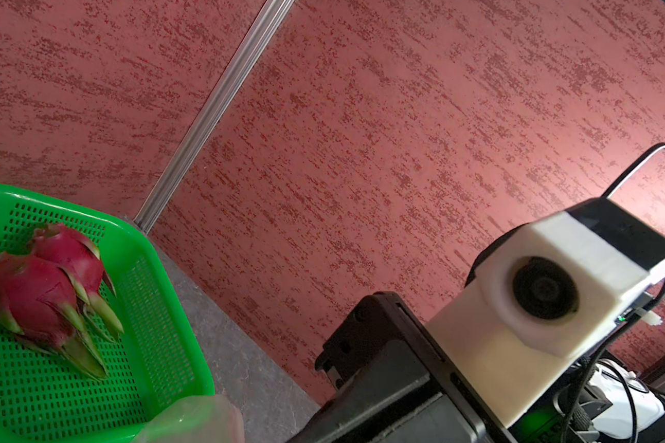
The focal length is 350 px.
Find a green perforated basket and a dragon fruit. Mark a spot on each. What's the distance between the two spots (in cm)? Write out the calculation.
Green perforated basket: at (44, 416), depth ≈ 39.6 cm
Dragon fruit: at (27, 289), depth ≈ 40.4 cm
Gap in the image plane ≈ 13.7 cm
Depth gap = 40.4 − 39.6 = 0.8 cm
Distance = √(gap in the image plane² + depth gap²) = √(13.7² + 0.8²) = 13.7 cm
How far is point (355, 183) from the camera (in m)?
0.753
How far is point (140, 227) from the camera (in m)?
0.875
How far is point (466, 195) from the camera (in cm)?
70.3
